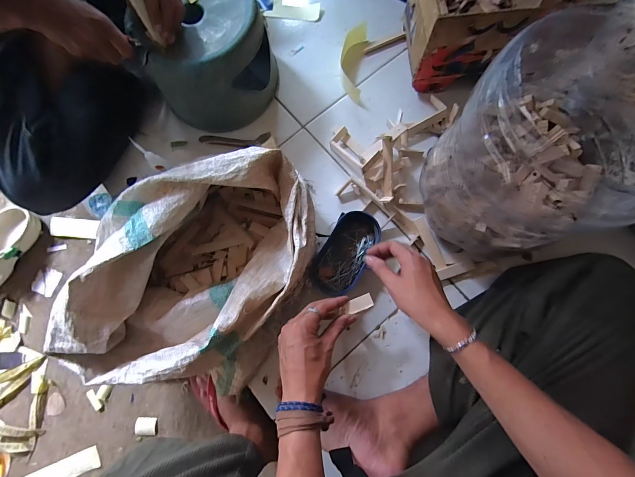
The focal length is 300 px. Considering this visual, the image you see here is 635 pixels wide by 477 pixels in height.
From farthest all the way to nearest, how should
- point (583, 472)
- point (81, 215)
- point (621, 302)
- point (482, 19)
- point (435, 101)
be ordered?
point (81, 215) → point (435, 101) → point (482, 19) → point (621, 302) → point (583, 472)

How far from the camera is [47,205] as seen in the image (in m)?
0.535

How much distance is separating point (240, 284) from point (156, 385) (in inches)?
15.83

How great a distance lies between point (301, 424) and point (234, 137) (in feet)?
1.713

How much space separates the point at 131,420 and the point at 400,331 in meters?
0.598

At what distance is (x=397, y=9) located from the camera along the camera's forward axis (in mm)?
667

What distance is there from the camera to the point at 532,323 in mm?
435

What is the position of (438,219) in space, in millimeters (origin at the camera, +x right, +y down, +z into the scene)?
(199, -31, 504)

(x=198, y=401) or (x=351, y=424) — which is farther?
(x=198, y=401)

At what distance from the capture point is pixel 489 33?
1.690ft

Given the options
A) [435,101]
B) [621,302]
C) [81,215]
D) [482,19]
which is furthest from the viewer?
[81,215]

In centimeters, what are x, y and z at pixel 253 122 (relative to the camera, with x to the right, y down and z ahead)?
(-13.3, -24.1, 63.4)

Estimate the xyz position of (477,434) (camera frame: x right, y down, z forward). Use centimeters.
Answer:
(20.2, 24.7, 38.4)

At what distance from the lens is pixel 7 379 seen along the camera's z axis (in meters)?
0.696

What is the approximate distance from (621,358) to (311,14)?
83.5 cm

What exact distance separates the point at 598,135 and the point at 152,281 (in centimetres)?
76.2

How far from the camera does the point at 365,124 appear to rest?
63.2 centimetres

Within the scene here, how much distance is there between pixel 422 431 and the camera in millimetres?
461

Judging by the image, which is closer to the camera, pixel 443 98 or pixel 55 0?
pixel 55 0

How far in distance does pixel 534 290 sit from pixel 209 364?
1.656 feet

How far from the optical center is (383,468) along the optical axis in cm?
42.9

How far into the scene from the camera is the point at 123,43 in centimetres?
47.2

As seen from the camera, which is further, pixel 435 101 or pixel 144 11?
pixel 435 101
